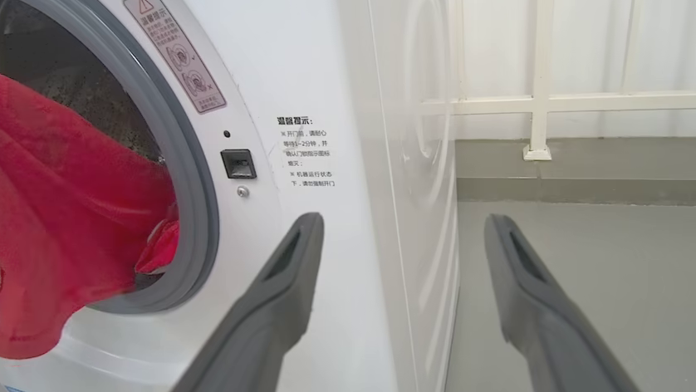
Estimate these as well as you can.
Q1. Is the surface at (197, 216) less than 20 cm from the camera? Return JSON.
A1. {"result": false}

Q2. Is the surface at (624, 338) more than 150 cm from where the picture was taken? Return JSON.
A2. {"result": false}

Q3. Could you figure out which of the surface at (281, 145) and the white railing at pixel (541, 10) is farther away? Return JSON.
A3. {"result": "white railing at pixel (541, 10)"}

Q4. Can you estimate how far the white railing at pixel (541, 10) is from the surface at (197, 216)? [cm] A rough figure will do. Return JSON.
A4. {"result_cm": 101}

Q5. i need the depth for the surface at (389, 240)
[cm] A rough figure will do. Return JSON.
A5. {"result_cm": 30}

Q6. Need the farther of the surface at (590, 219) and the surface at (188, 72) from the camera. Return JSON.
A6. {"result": "surface at (590, 219)"}

